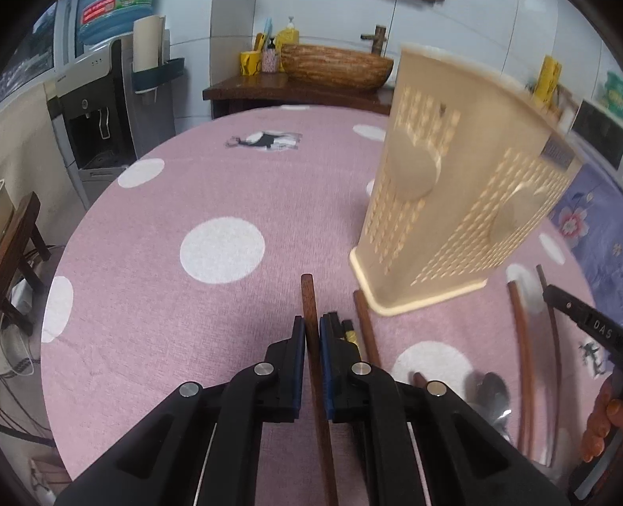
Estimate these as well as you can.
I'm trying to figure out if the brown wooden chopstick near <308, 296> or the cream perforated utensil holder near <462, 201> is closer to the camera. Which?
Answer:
The cream perforated utensil holder
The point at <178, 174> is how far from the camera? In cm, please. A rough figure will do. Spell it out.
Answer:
Twenty-five centimetres
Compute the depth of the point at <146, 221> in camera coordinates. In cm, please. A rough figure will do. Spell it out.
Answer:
Twenty centimetres
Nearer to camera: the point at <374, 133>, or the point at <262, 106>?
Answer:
The point at <374, 133>
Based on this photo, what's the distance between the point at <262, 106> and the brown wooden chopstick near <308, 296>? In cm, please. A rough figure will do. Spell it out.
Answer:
Seventy-six centimetres
